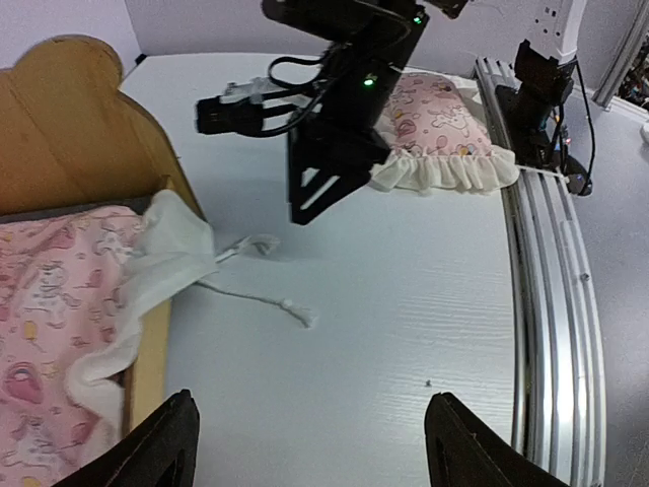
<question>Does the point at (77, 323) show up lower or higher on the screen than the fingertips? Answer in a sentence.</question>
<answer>The point at (77, 323) is higher in the shot.</answer>
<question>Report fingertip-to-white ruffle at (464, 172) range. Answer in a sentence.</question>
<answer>Right now, the white ruffle at (464, 172) is 38.7 cm from the gripper tips.</answer>
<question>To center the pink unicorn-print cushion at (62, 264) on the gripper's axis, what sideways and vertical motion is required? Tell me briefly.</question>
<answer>Shift 20.2 cm to the left and 2.8 cm down.</answer>
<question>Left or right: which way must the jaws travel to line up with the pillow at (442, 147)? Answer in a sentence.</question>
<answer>In the photo, the pillow at (442, 147) is found to the right of the gripper.</answer>
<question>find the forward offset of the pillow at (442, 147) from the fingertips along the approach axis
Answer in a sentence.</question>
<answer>Along the gripper's pointing direction, the pillow at (442, 147) lies ahead of the fingertips by 34.7 cm.</answer>
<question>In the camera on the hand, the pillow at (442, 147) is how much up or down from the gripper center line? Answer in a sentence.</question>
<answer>On the wrist cam picture, the pillow at (442, 147) is away from where the fingers aim, vertically, by 1.8 cm up.</answer>
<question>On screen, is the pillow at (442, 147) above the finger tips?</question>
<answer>Yes.</answer>
